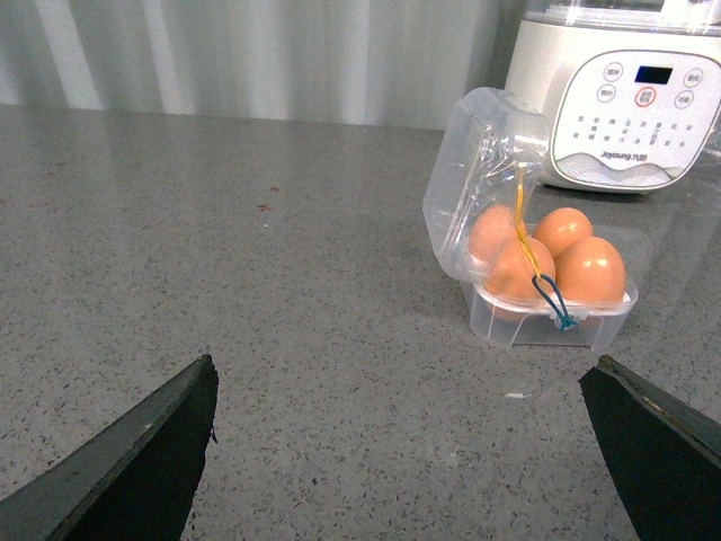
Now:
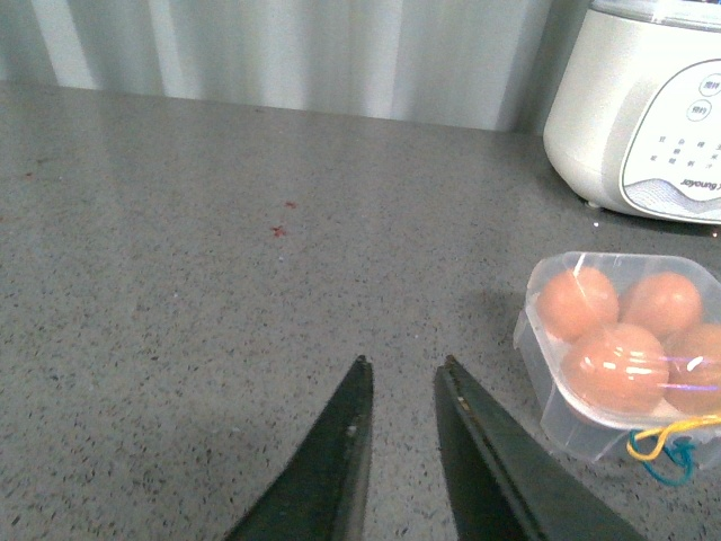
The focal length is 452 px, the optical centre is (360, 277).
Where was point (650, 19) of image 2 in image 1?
[564, 23]
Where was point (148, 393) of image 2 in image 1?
[159, 312]
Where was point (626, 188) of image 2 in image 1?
[558, 162]
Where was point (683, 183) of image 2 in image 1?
[603, 155]
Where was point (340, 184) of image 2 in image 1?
[318, 174]
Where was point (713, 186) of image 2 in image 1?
[628, 157]
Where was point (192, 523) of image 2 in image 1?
hidden
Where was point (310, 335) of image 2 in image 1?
[288, 275]
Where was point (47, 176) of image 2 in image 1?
[66, 174]
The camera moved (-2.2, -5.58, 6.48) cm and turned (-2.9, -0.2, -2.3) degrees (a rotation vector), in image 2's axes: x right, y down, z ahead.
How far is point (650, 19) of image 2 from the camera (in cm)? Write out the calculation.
In image 1: (564, 23)
Lens distortion: small
Without the rotation = (564, 23) rotated by (2.9, 0.2, 2.3) degrees = (583, 0)
Shift in x = 583 − 650 = -67 px
Pixels from centre = 583 − 360 = 223 px
Depth = (focal length × move right − pixels from centre × move ahead) ÷ shift = (452 × (-2.2) − 223 × 6.48) ÷ (-67) = (-994.4 − 1445.04) ÷ (-67) = -2439.44 ÷ (-67) = 36.4 cm
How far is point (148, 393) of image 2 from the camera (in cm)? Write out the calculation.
In image 1: (159, 312)
Lens distortion: small
Without the rotation = (159, 312) rotated by (2.9, 0.2, 2.3) degrees = (161, 281)
Shift in y = 281 − 393 = -112 px
Pixels from centre = 281 − 277 = 4 px
Depth = (focal length × move down − pixels from centre × move ahead) ÷ shift = (452 × (-5.58) − 4 × 6.48) ÷ (-112) = (-2522.16 − 25.92) ÷ (-112) = -2548.08 ÷ (-112) = 22.8 cm
